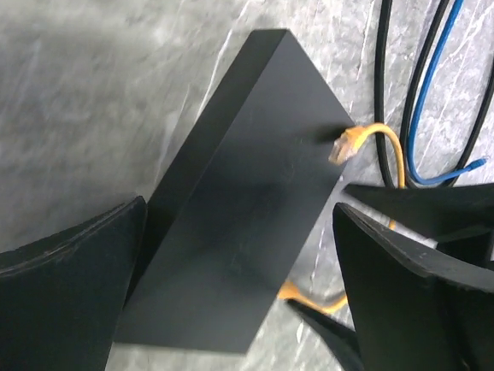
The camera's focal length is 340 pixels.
(1) If the hand sits mid-frame, which side of it, right or left, has less room to spare because of the loose plug?
Options: right | left
Solution: right
(2) If the switch and the loose plug are sorted by x with reverse=False, which ends up last, the loose plug or the switch?
Options: the switch | the loose plug
Solution: the loose plug
